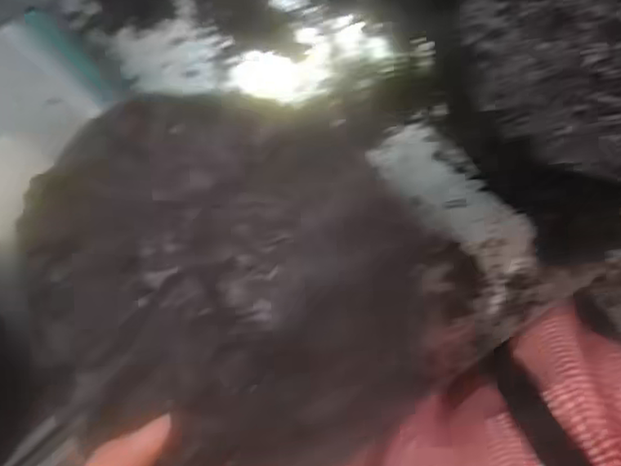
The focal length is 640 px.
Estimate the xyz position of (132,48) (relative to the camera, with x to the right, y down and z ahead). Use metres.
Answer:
(-0.142, -0.155, 0.616)

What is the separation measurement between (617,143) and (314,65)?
0.283 metres

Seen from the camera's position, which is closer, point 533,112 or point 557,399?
point 533,112

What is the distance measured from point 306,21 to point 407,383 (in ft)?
1.086

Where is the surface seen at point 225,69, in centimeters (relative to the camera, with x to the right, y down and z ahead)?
(-6.6, -13.9, 60.3)

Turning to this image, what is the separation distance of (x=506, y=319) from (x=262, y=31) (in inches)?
13.11

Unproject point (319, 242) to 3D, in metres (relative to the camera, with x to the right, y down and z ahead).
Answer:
(0.013, 0.010, 0.582)

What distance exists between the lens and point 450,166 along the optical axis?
0.565 metres

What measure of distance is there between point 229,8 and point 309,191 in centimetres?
17.0

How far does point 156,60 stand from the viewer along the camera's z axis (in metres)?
0.615

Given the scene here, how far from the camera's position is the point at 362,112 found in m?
0.574

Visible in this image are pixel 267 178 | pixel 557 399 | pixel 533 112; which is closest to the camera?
pixel 533 112

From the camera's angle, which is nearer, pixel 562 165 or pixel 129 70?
pixel 562 165

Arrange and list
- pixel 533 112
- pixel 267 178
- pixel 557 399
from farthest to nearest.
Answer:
pixel 267 178, pixel 557 399, pixel 533 112

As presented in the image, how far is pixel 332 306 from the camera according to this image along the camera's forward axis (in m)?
0.584

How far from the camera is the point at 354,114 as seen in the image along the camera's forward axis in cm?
57.4

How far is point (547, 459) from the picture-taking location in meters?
0.387

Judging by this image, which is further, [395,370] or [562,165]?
[395,370]

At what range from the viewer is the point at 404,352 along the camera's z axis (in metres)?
0.576

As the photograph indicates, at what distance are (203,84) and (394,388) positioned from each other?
319 millimetres

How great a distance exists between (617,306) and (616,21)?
3.048ft

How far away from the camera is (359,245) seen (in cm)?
58.1

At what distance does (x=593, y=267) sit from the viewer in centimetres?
54.9
